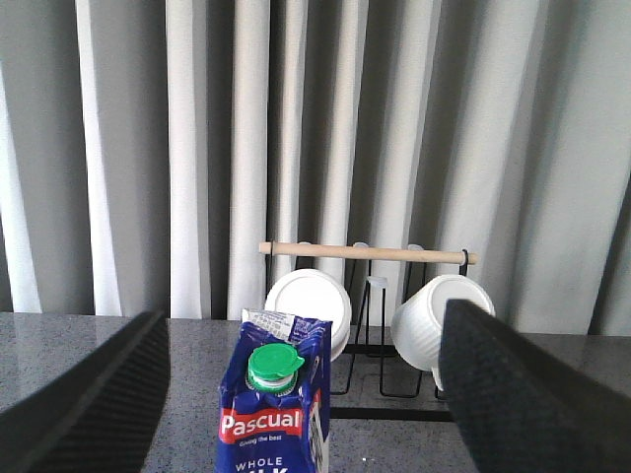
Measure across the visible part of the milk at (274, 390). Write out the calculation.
Physical span ≈ 7.2 cm
Endpoints: (220, 387), (329, 394)
Apparent span = √((329 - 220)² + (394 - 387)²) = 109 px
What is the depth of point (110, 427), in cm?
7.9
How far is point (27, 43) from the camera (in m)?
0.594
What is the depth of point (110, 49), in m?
0.594
